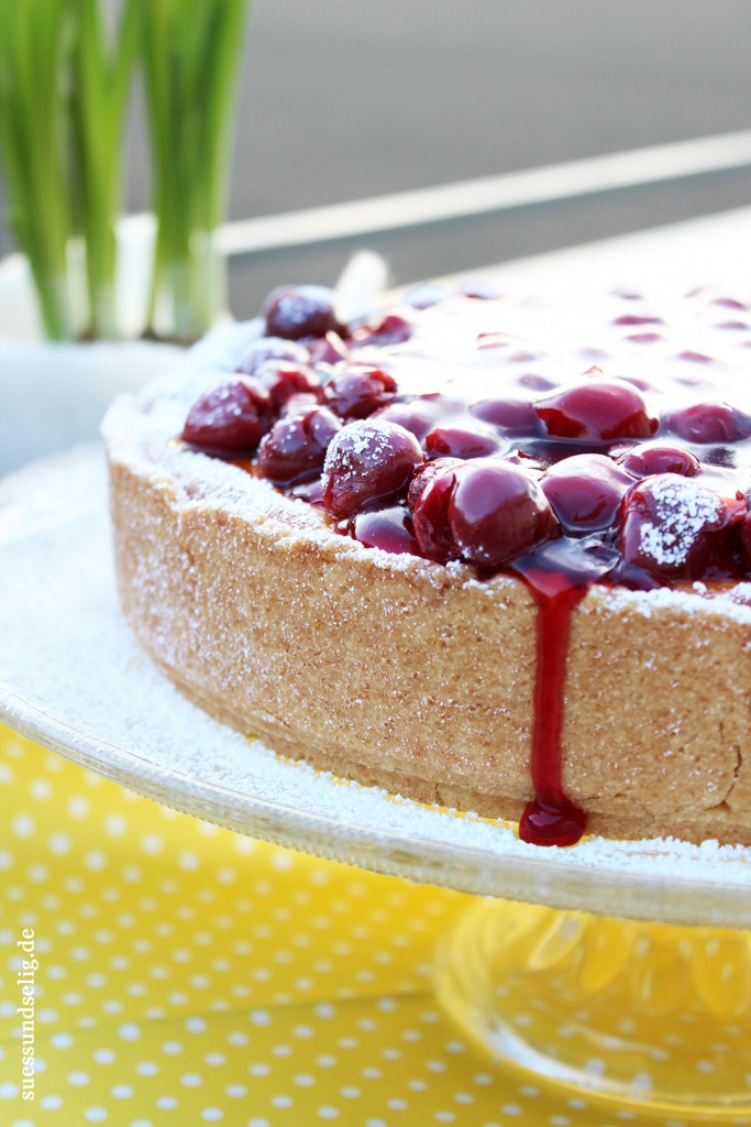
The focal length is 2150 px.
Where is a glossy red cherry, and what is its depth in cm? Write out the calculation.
Pixel: (482, 514)
Edges: (412, 517), (551, 510)
Apparent size = √((551 - 412)² + (517 - 510)²) = 139 px
Physical size ≈ 2.4 cm
Distance from the camera = focal length · physical size / apparent size = 2150 · 2.4 / 139 = 37.1 cm
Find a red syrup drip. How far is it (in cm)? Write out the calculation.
Pixel: (549, 713)
Edges: (549, 844), (553, 571)
Apparent size = √((553 - 549)² + (844 - 571)²) = 273 px
Physical size ≈ 4.8 cm
Distance from the camera = focal length · physical size / apparent size = 2150 · 4.8 / 273 = 37.8 cm
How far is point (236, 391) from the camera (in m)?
0.437
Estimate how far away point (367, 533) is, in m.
0.391
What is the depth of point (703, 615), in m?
0.368
